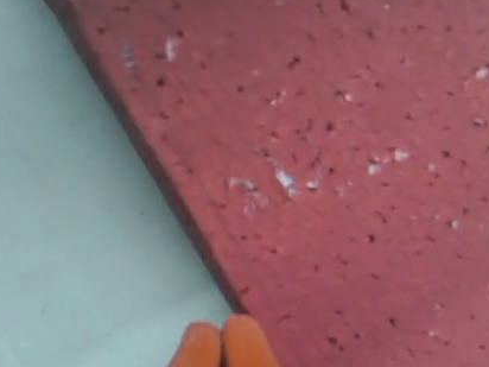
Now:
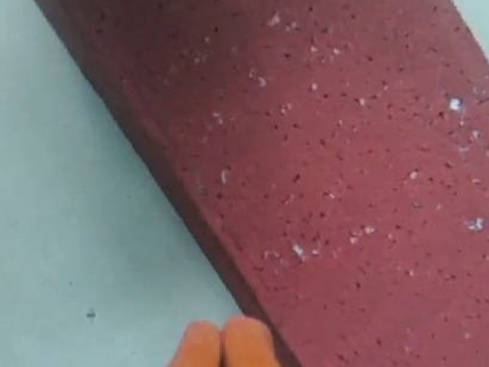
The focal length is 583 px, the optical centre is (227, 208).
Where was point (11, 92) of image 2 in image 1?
out of view
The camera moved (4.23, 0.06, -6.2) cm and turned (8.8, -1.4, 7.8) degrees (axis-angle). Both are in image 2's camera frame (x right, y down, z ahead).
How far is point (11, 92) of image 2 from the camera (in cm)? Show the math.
Same point in image 1: out of view, so can't triangulate
Depth ≈ 22.3 cm
